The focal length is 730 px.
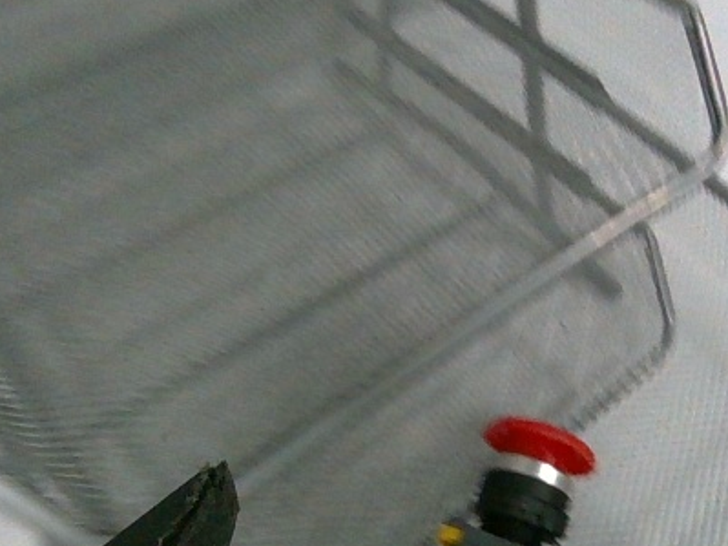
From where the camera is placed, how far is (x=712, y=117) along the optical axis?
24.6 centimetres

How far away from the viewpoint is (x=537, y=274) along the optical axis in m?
0.236

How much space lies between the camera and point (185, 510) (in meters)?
0.089

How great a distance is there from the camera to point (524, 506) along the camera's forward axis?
0.221 m

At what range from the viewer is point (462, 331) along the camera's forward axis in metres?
0.226

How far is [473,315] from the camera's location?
0.752ft

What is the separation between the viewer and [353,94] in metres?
0.471
